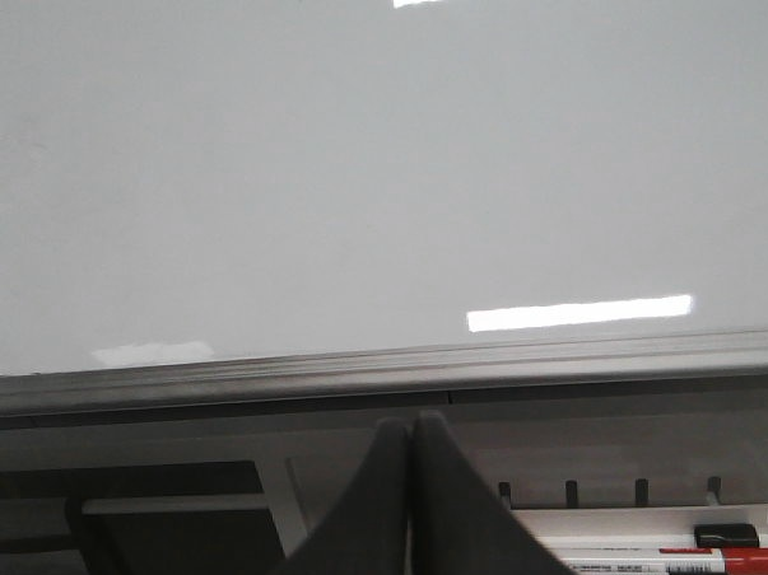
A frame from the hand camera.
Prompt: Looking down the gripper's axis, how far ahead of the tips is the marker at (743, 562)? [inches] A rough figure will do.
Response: 7 in

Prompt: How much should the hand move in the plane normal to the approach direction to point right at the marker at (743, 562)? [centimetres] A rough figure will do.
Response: 18 cm to the right, 19 cm down

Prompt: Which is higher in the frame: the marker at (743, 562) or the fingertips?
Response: the fingertips

